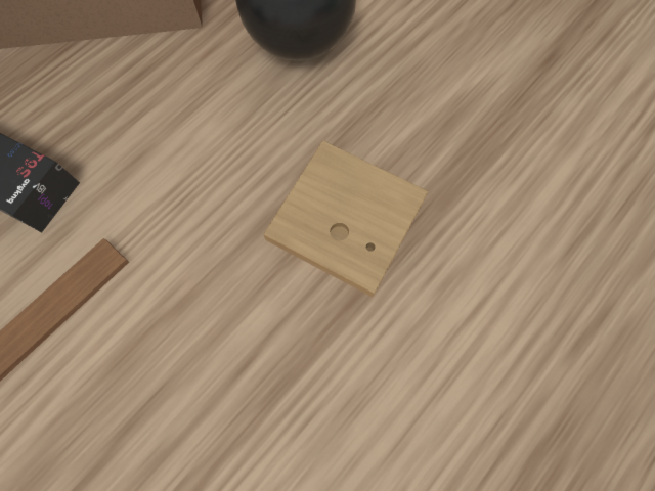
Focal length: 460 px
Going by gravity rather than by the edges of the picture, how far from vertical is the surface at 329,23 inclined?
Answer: Approximately 14 degrees
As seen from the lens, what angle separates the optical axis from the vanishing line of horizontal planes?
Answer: Approximately 71 degrees
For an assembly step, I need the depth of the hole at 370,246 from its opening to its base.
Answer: Approximately 0.3 inches
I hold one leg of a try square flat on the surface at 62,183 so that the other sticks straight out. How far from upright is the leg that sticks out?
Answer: Approximately 90 degrees
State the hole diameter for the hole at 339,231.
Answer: Approximately 0.4 inches
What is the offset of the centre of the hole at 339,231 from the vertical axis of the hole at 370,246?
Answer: Approximately 0.8 inches
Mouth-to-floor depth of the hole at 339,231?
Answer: Approximately 0.2 inches
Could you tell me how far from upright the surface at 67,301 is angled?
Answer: Approximately 90 degrees
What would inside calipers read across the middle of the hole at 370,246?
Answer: Approximately 0.2 inches
